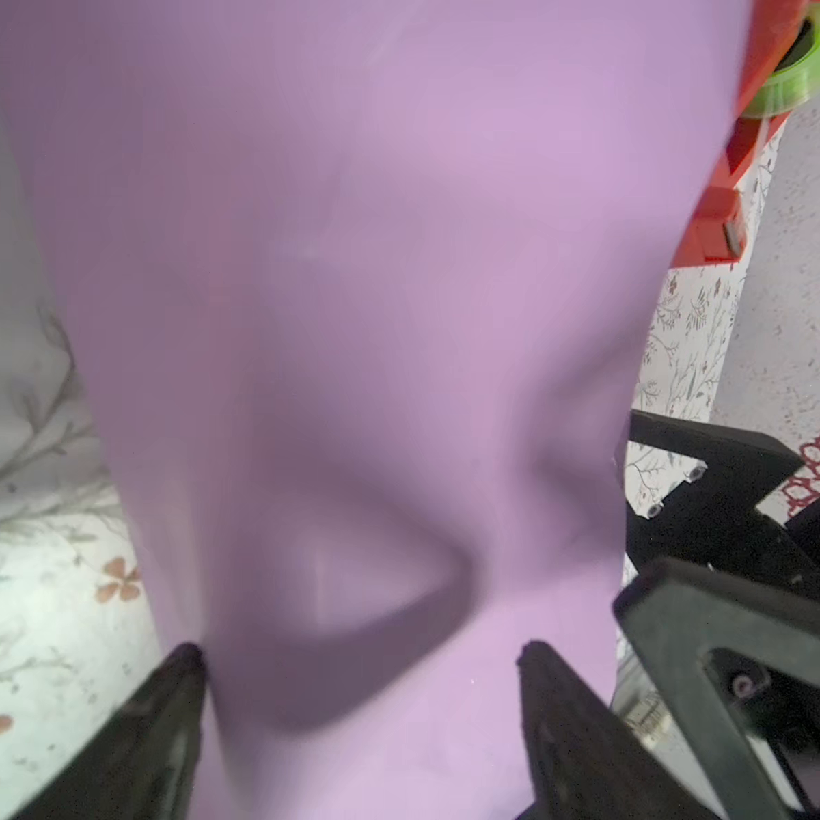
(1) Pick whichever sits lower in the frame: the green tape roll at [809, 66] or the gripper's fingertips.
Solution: the gripper's fingertips
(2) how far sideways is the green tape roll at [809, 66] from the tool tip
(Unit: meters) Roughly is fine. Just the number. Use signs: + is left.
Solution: -0.21
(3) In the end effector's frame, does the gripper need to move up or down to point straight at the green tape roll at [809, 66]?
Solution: up
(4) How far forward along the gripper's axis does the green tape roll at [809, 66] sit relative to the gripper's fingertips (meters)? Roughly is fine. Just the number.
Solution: 0.19
